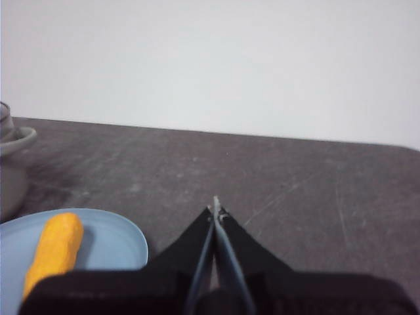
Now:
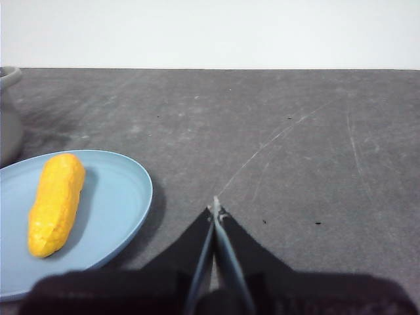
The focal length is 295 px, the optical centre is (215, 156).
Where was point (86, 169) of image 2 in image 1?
[84, 228]
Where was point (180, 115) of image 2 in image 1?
[178, 176]
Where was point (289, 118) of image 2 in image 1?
[281, 186]
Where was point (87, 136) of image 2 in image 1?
[87, 193]
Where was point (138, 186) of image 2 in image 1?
[134, 249]
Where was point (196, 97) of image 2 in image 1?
[195, 159]
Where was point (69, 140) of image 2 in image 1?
[70, 195]
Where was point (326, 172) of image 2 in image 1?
[316, 245]
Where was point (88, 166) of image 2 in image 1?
[86, 225]
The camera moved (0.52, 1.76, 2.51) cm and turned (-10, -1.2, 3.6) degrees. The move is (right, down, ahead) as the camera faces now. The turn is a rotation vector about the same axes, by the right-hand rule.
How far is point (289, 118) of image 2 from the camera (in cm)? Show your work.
In image 1: (281, 186)
Lens distortion: small
Corrected for the turn = (281, 186) rotated by (10, 1.2, -3.6) degrees = (288, 130)
Parallax in y = 130 − 118 = 12 px
Pixels from centre = 130 − 156 = -26 px
Depth = (focal length × move down − pixels from centre × move ahead) ÷ parallax = (295 × 1.76 − (-26) × 2.51) ÷ 12 = (519.2 − (-65.26)) ÷ 12 = 584.46 ÷ 12 = 48.7 cm
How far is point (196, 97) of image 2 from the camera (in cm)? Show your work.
In image 1: (195, 159)
Lens distortion: small
Corrected for the turn = (195, 159) rotated by (10, 1.2, -3.6) degrees = (200, 108)
Parallax in y = 108 − 97 = 11 px
Pixels from centre = 108 − 156 = -48 px
Depth = (focal length × move down − pixels from centre × move ahead) ÷ parallax = (295 × 1.76 − (-48) × 2.51) ÷ 11 = (519.2 − (-120.48)) ÷ 11 = 639.68 ÷ 11 = 58.2 cm
